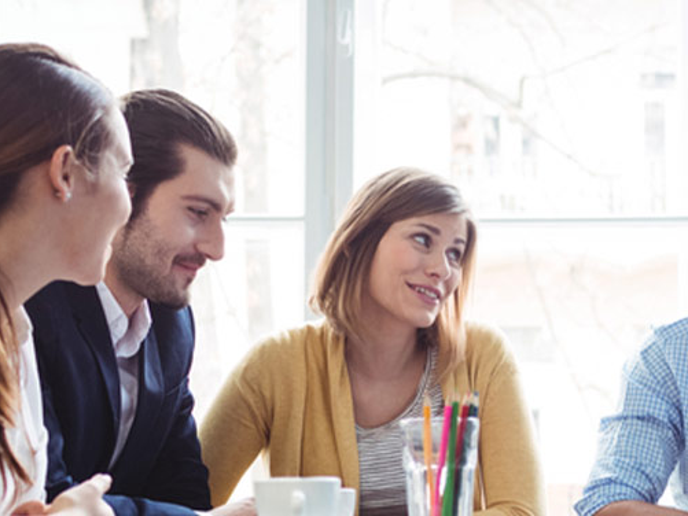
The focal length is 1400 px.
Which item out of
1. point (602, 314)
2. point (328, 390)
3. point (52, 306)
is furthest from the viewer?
point (602, 314)

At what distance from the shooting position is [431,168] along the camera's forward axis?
3.17 meters

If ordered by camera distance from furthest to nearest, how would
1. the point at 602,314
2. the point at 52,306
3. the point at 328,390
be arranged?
the point at 602,314, the point at 328,390, the point at 52,306

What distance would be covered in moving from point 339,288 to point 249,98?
86cm

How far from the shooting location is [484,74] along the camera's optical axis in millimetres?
3151

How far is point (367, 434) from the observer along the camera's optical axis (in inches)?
95.6

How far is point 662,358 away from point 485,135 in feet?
2.85

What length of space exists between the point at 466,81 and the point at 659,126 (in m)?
0.45

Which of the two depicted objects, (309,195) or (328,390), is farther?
(309,195)

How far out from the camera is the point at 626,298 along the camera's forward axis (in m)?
3.10

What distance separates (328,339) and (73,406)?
0.59 m

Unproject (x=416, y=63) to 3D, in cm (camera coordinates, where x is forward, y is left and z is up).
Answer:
(318, -16, 44)

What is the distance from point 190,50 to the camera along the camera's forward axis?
3.25 metres

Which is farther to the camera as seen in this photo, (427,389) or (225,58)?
(225,58)

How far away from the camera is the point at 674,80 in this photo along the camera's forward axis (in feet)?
10.2

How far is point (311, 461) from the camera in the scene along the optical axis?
2439 millimetres

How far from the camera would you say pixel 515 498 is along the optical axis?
7.48 ft

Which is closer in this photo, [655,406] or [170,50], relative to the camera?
[655,406]

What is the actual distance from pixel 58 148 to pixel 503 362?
47.0 inches

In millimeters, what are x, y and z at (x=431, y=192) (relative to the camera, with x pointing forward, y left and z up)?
(2463, -153, 114)

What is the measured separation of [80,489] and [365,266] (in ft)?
3.52

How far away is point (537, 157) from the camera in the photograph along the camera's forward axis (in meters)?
3.13

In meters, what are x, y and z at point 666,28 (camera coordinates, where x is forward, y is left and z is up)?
(3.10, -0.72, 0.52)
